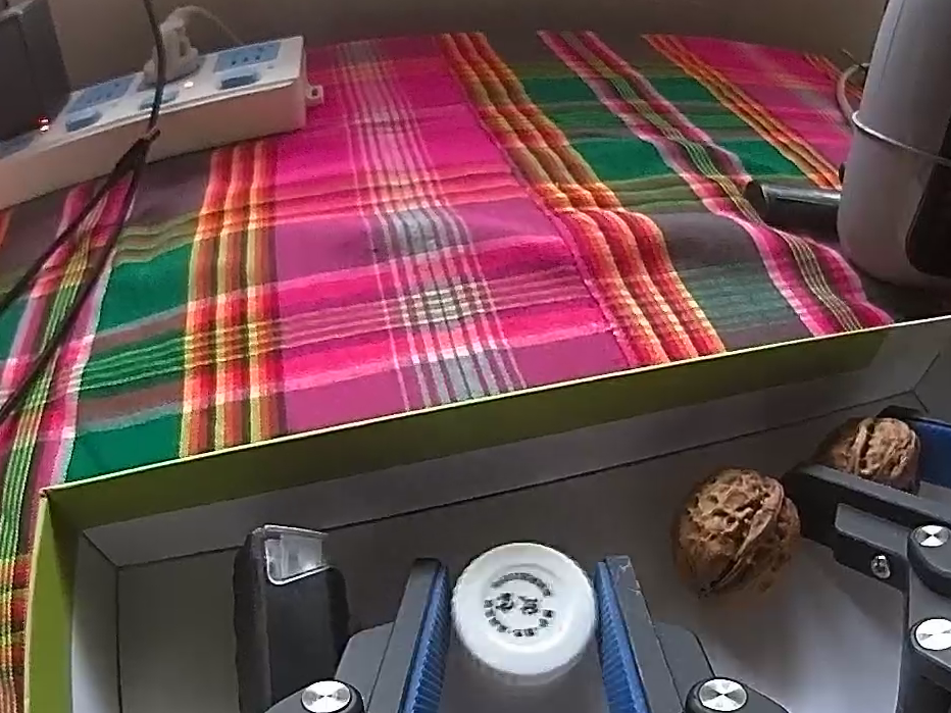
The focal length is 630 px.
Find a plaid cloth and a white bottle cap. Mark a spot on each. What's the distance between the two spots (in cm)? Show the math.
Plaid cloth: pixel (489, 217), depth ≈ 21.3 cm
White bottle cap: pixel (522, 604), depth ≈ 10.9 cm
Offset in the image plane ≈ 10.4 cm
Depth offset = 21.3 − 10.9 = 10.4 cm
Straight-line distance = √(offset in the image plane² + depth offset²) = √(10.4² + 10.4²) = 14.7 cm
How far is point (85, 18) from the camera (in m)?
0.30
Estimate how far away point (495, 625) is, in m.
0.10
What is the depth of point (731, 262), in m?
0.21
